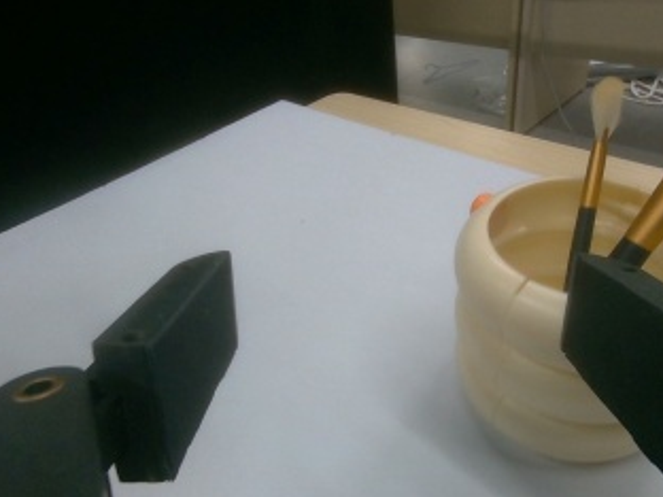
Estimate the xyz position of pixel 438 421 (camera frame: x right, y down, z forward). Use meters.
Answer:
(0.055, 0.089, 0.235)

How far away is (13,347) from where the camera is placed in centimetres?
33.1

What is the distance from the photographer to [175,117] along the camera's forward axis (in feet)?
2.833

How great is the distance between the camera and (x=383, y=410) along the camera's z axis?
245 mm

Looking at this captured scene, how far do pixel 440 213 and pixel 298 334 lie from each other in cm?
15.6

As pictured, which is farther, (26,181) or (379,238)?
(26,181)

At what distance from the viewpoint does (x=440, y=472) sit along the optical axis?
21.5 centimetres

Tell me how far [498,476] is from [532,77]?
176.0 cm

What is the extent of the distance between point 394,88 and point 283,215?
1155mm

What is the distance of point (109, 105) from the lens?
0.767m

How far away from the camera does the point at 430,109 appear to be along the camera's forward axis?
6.917ft

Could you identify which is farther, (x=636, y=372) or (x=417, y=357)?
(x=417, y=357)

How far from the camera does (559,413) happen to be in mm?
183

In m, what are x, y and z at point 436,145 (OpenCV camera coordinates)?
(0.116, -0.113, 0.500)

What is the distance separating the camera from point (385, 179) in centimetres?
42.5

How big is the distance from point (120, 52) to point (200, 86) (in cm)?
16.3

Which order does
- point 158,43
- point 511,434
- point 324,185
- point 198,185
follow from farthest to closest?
point 158,43 → point 198,185 → point 324,185 → point 511,434

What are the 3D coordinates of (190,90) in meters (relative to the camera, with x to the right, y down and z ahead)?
(-0.263, -0.297, 0.876)

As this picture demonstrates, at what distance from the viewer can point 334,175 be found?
44.4cm

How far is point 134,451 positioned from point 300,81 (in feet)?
3.670

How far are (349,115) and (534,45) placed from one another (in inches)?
50.81

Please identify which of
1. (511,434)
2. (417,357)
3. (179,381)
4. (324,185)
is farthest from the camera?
(324,185)

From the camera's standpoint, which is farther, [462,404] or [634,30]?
[634,30]
